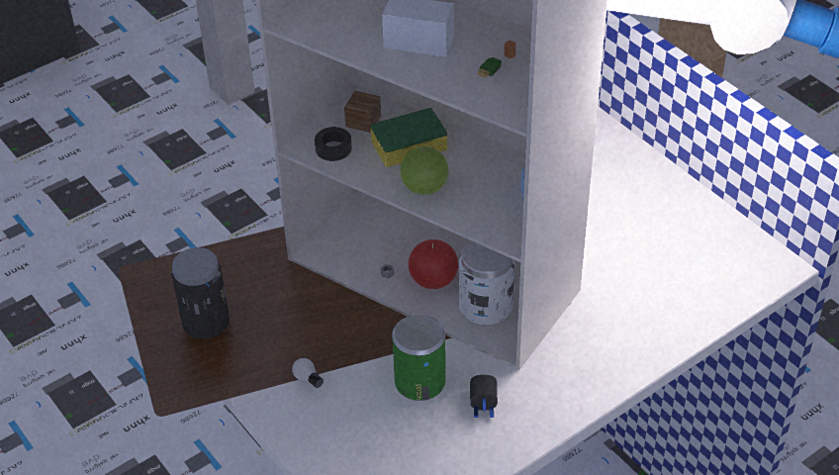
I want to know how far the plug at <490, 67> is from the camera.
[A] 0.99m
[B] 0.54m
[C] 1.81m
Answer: C
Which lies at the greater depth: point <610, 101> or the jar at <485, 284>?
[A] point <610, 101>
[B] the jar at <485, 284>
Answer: A
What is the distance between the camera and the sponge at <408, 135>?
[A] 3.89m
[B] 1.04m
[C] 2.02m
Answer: C
